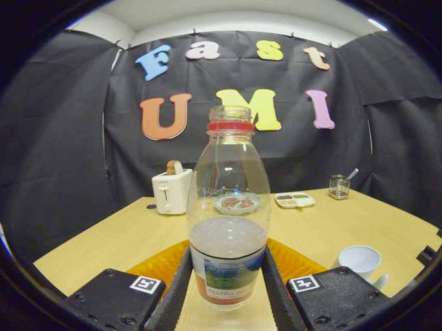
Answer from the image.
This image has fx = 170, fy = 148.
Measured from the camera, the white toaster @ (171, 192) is 0.57 m away.
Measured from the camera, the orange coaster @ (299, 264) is 0.08 m away.
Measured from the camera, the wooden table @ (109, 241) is 0.35 m away.
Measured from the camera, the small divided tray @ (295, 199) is 0.62 m away.
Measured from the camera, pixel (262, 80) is 0.91 m away.
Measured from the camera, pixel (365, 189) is 0.87 m away.
